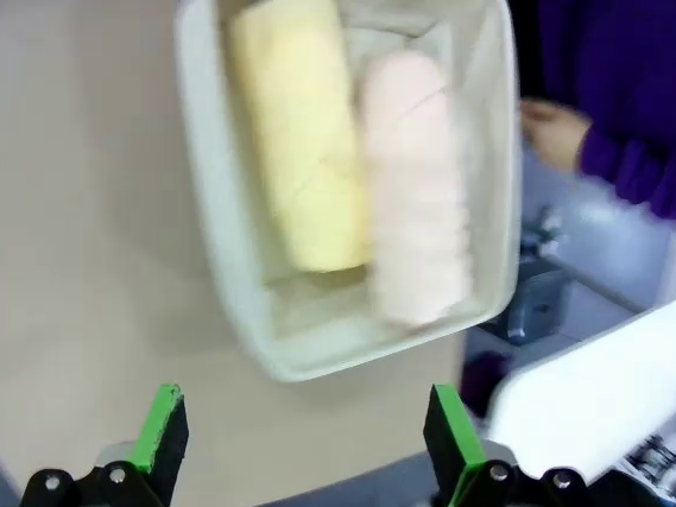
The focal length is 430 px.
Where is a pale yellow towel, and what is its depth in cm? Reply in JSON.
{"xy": [289, 50], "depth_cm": 24.7}
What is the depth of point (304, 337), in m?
0.332
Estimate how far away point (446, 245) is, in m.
0.315
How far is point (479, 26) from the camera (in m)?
0.268
